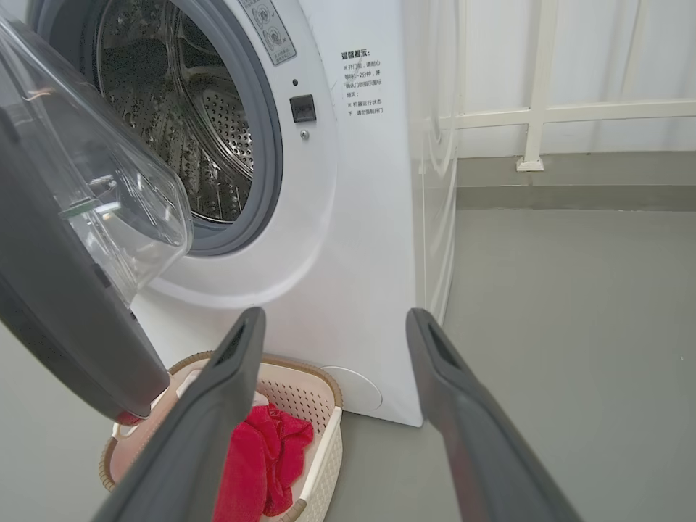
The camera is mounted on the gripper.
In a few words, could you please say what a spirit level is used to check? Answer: Whether a surface is level
Which is closer: the bare steel drum located at (179, 109), the washing machine located at (353, 218)? Answer: The washing machine is closer.
what is distance of the spot at (565, 96) to the camera
(Unit: centimeters) A rough figure will do. Answer: Depth: 121 centimeters.
So how far away from us is the spot at (370, 370) in this picture, in centimeters? A rough figure will do. Answer: That's 53 centimeters.
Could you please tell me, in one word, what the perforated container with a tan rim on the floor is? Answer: Basket
Can you tell how far the spot at (87, 61) is from the camera, in centimeters? A rough figure will do. Answer: The spot at (87, 61) sits about 49 centimeters away.
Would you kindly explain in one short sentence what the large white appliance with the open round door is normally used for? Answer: It is normally used for washing clothes and other laundry.
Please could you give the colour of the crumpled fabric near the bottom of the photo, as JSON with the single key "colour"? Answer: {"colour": "red"}
